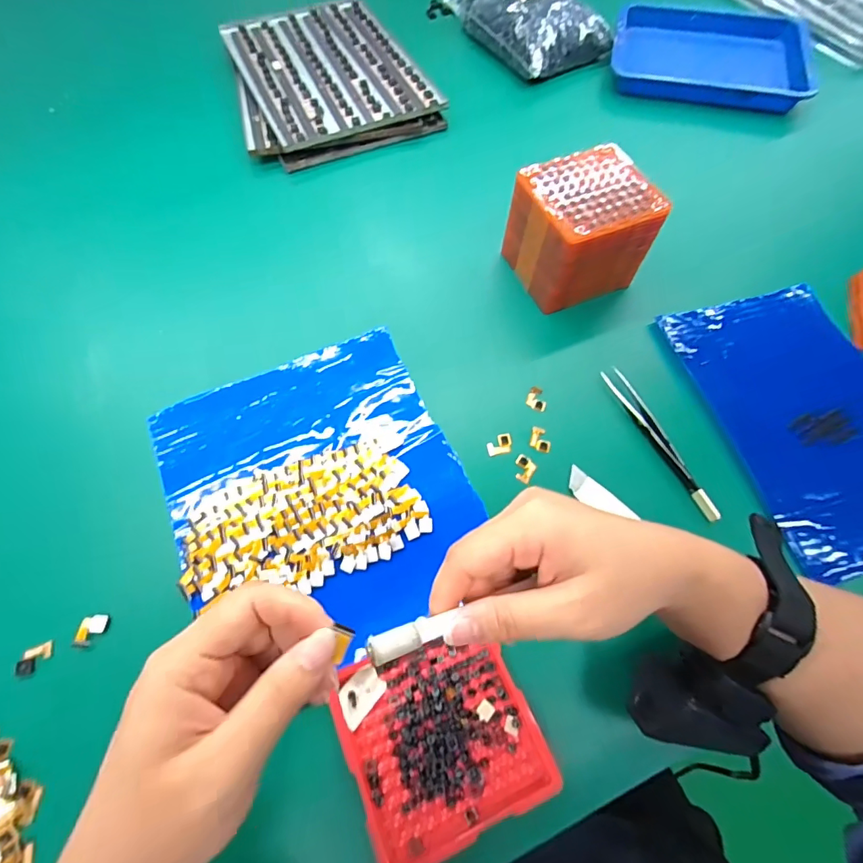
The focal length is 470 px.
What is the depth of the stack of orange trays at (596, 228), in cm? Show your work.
Edges: (501, 254), (668, 198)
Actual span across the view ~ 14.4 cm
Span in pixels = sqrt((668 - 501)**2 + (254 - 198)**2) = 176 px
Depth = focal length * actual span / span in pixels = 470 * 14.4 / 176 = 38.5 cm
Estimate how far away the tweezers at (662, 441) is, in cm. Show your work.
Edges: (603, 371), (715, 522)
Actual span across the view ~ 13.6 cm
Span in pixels = sqrt((715 - 603)**2 + (522 - 371)**2) = 188 px
Depth = focal length * actual span / span in pixels = 470 * 13.6 / 188 = 34.0 cm
